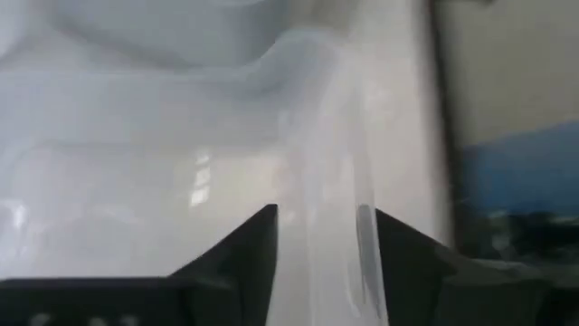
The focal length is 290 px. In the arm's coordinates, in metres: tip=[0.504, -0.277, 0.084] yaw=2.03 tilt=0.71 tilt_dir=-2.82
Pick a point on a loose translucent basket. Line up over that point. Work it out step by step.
Loose translucent basket: at (181, 163)
Going straight down, the gripper lands at: (297, 237)
Error right in the image ≈ -0.070 m
Error up in the image ≈ 0.042 m
Image right, in the arm's axes = (cos(yaw), sin(yaw)) = (cos(2.03), sin(2.03)) = (-0.443, 0.896)
Image up, in the arm's axes = (-sin(yaw), cos(yaw)) = (-0.896, -0.443)
Move = error right × image right + error up × image up = -0.070 × (-0.443, 0.896) + 0.042 × (-0.896, -0.443) = (-0.007, -0.081) m
Goal = tip + move = (0.504, -0.277) + (-0.007, -0.081) = (0.497, -0.358) m
Length of the move = √((-0.007)² + (-0.081)²) = 0.081 m
Lined up before the move (within 0.02 m)? 0.081 ≥ 0.02, so no
